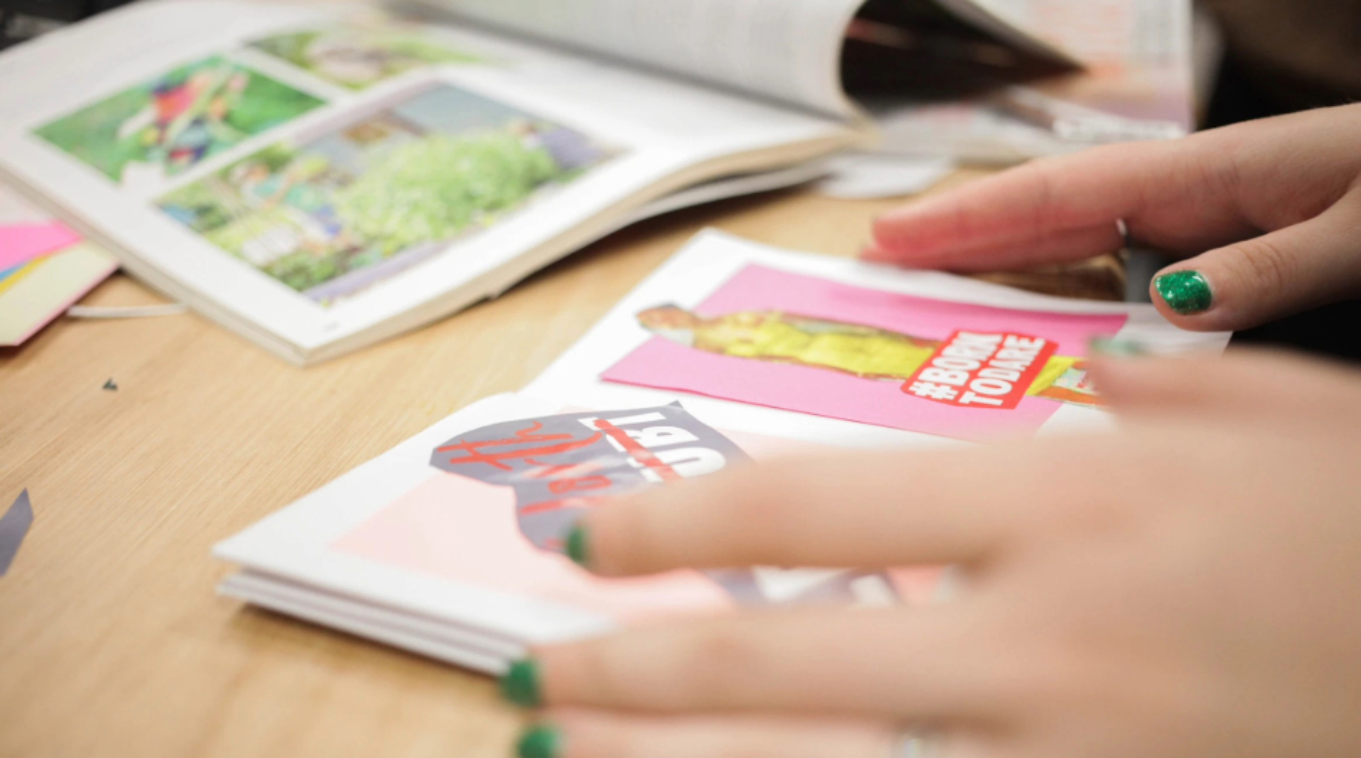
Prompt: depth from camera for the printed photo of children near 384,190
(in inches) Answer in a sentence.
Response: The camera is separated from the printed photo of children near 384,190 by 13.4 inches.

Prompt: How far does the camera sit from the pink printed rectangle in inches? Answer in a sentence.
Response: The pink printed rectangle is at a depth of 11.5 inches.

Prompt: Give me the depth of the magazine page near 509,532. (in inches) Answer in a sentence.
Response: Seen from the camera, the magazine page near 509,532 lies at a depth of 8.7 inches.

